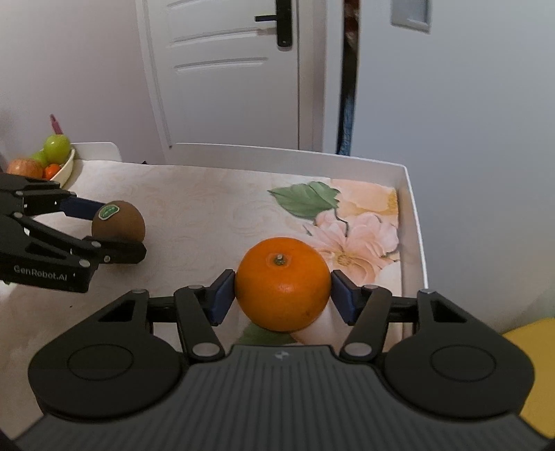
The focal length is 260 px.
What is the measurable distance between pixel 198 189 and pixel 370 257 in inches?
7.56

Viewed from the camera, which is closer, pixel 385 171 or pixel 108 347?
pixel 108 347

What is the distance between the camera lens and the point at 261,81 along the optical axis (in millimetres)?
1040

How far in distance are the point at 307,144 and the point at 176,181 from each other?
985mm

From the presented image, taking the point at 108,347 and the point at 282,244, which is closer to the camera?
the point at 108,347

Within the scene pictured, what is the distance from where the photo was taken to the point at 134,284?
18.3 cm

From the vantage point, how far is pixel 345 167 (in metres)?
0.25

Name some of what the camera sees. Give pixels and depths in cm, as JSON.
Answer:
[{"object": "black handle", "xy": [277, 20], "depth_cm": 82.9}, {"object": "pale bowl", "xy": [68, 166], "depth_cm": 30.3}, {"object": "orange", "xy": [283, 283], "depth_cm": 11.6}]

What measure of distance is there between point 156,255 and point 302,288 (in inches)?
5.91

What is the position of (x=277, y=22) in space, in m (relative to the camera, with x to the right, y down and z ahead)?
(-0.011, -0.775, 0.835)

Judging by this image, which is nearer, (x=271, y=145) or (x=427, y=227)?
(x=427, y=227)

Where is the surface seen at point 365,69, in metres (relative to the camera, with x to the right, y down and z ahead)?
(0.096, -0.164, 0.248)

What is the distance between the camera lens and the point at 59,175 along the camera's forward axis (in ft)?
0.92

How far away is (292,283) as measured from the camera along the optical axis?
0.12 meters

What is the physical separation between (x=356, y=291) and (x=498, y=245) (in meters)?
0.44

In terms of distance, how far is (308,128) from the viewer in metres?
1.14

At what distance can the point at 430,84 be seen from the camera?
0.767 feet

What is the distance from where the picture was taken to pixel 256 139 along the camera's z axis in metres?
1.25
